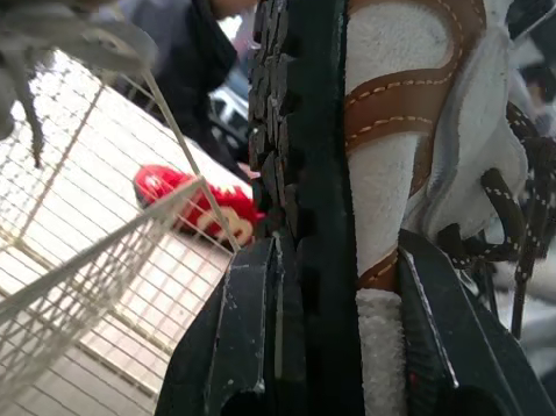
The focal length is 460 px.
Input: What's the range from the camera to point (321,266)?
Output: Maybe 2.8 in.
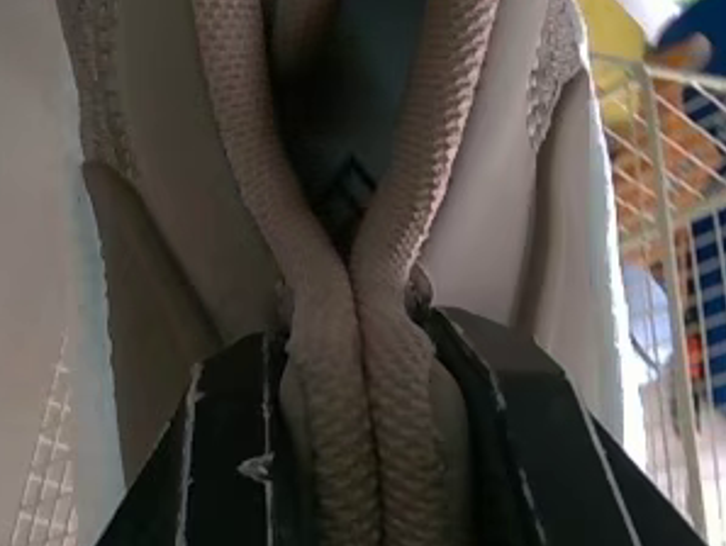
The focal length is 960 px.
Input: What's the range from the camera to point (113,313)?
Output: Maybe 4.5 in.
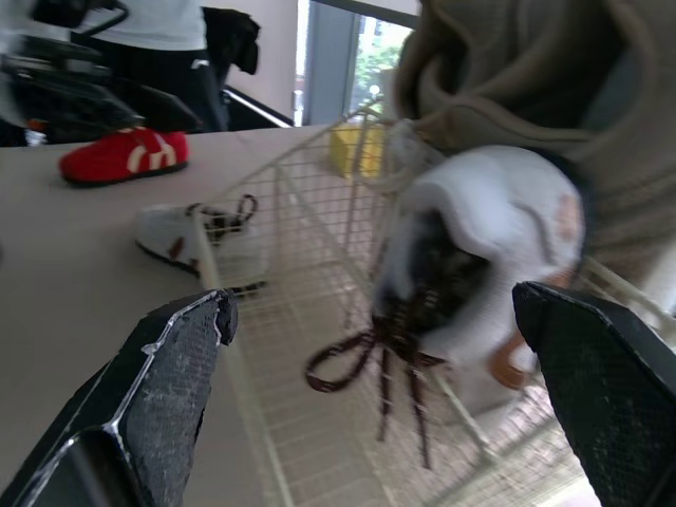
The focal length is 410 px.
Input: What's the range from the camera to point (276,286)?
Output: Maybe 15.6 in.
